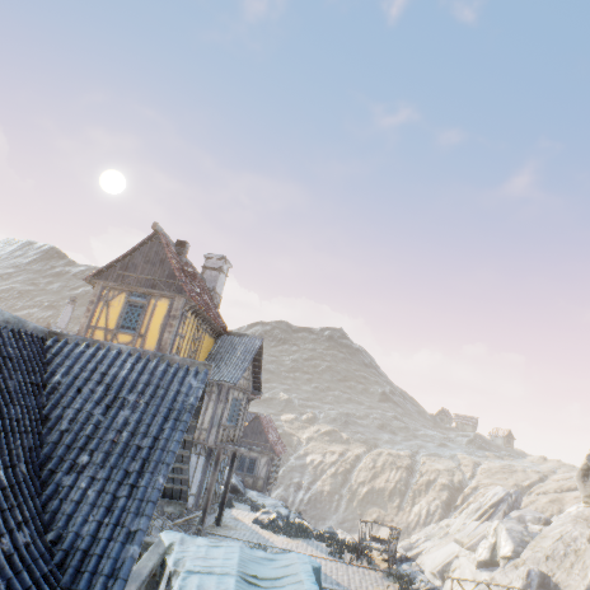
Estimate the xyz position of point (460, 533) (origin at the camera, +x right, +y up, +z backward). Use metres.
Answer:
(18.72, -26.89, -44.47)

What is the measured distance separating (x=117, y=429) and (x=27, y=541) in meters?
1.94

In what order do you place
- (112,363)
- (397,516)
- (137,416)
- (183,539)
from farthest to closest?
(397,516), (183,539), (112,363), (137,416)

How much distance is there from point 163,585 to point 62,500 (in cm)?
203

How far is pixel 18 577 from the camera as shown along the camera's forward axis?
4339mm

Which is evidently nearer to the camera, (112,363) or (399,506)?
(112,363)

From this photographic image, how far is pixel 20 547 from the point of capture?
4.62 m

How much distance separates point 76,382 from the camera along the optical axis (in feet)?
23.7

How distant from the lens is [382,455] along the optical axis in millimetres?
71372

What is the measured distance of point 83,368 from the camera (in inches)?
294

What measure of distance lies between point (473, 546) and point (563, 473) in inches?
1507

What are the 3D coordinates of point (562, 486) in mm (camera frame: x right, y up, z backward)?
(39974, -28695, -57885)

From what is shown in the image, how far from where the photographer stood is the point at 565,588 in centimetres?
2968

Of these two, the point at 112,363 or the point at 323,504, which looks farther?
the point at 323,504

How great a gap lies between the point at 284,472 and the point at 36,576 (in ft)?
211

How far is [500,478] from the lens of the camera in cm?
6377

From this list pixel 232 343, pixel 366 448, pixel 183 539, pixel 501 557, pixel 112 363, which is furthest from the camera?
pixel 366 448

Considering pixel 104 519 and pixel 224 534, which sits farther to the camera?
pixel 224 534

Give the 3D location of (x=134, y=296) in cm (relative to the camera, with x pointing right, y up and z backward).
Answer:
(-696, -13, -1839)

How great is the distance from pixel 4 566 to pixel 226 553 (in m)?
4.60

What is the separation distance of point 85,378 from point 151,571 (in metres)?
3.36

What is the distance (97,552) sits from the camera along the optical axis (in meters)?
5.15

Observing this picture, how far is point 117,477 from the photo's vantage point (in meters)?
6.00
